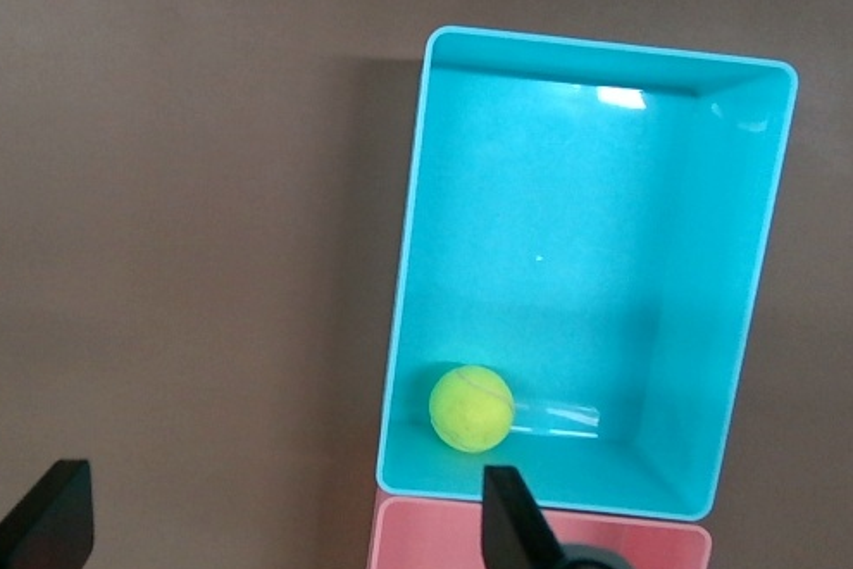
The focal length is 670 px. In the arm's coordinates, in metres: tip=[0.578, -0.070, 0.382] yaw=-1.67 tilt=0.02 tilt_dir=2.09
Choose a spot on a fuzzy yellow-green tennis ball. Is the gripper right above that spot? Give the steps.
Fuzzy yellow-green tennis ball: pixel (473, 407)
Spot straight below the gripper: (325, 251)
Offset right in the picture ≈ 0.112 m
Offset up in the picture ≈ -0.117 m
Picture right, in the arm's axes = (cos(yaw), sin(yaw)) = (cos(-1.67), sin(-1.67)) = (-0.099, -0.995)
Picture up, in the arm's axes = (-sin(yaw), cos(yaw)) = (0.995, -0.099)
Move = offset right · picture right + offset up · picture up = 0.112 · (-0.099, -0.995) + (-0.117) · (0.995, -0.099) = (-0.128, -0.100) m
Target = tip + move = (0.578, -0.070) + (-0.128, -0.100) = (0.450, -0.170) m
Length of the move = √((-0.128)² + (-0.100)²) = 0.162 m
Lined up (within 0.02 m)? 0.162 ≥ 0.02, so no
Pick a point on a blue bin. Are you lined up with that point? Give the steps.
Blue bin: pixel (595, 178)
Spot straight below the gripper: (325, 251)
Offset right in the picture ≈ 0.218 m
Offset up in the picture ≈ 0.056 m
Picture right, in the arm's axes = (cos(yaw), sin(yaw)) = (cos(-1.67), sin(-1.67)) = (-0.099, -0.995)
Picture up, in the arm's axes = (-sin(yaw), cos(yaw)) = (0.995, -0.099)
Move = offset right · picture right + offset up · picture up = 0.218 · (-0.099, -0.995) + 0.056 · (0.995, -0.099) = (0.034, -0.222) m
Target = tip + move = (0.578, -0.070) + (0.034, -0.222) = (0.612, -0.292) m
Length of the move = √(0.034² + (-0.222)²) = 0.225 m
Lined up (within 0.02 m)? 0.225 ≥ 0.02, so no
